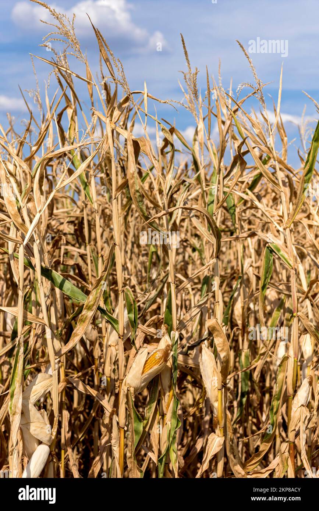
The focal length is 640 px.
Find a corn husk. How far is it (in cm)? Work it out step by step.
Pixel: (209, 376)
Endpoints: (203, 343), (216, 415)
Span in the image = sqrt((216 - 203)**2 + (415 - 343)**2) = 73 px
Physical span ~ 24.0 cm
Distance from the camera = focal length * physical span / span in the image = 640 * 24.0 / 73 = 210.4 cm
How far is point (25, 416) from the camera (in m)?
1.925
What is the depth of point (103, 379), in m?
2.352
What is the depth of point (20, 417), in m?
1.881
